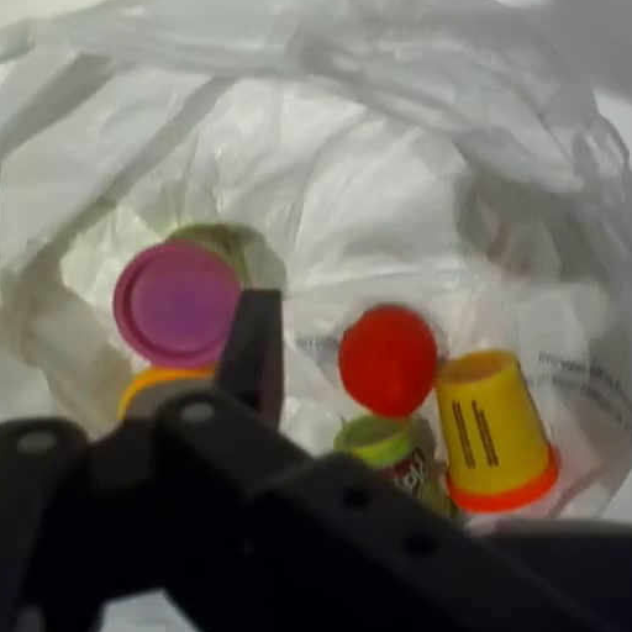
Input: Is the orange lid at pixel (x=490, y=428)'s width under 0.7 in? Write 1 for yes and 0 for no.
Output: 0
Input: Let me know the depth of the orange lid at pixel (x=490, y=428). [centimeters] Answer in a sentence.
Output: The orange lid at pixel (x=490, y=428) lies at roughly 39 cm from the camera.
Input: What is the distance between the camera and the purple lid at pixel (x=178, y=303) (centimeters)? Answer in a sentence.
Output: The purple lid at pixel (x=178, y=303) appears at a camera distance of 36 cm.
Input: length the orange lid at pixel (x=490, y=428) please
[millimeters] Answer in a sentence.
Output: Tip to tip, the orange lid at pixel (x=490, y=428) measures about 69 mm.
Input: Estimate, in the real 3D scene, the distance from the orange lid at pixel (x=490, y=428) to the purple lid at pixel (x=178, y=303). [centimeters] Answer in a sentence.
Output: The vector from the orange lid at pixel (x=490, y=428) to the purple lid at pixel (x=178, y=303) has a length of 14 cm.
